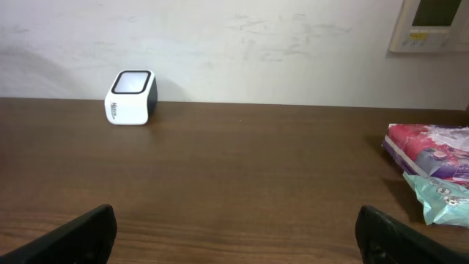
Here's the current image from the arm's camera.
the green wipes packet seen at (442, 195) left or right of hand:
right
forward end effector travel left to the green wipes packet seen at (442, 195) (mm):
156
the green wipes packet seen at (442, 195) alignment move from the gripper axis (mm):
252 to the right, then 117 down
